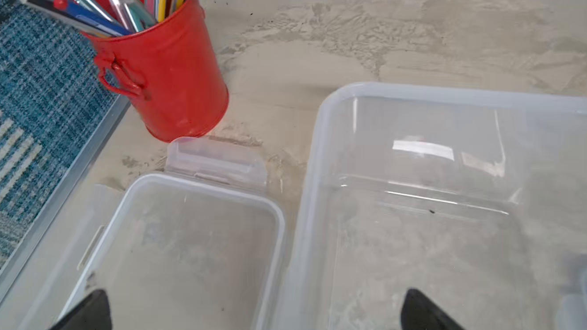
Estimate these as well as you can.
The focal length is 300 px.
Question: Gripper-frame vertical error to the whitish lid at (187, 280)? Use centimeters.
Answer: Shift 9.7cm down.

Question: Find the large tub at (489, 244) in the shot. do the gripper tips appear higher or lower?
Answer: The gripper tips are lower in the shot.

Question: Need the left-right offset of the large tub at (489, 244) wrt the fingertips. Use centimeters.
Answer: Something like 15.2cm right.

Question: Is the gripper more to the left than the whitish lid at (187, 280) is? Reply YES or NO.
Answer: NO

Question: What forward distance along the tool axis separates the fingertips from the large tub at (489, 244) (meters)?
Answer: About 0.080m along the axis.

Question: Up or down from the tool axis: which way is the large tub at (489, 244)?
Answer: Go down.

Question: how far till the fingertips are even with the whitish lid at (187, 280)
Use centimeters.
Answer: Still 8.4cm.

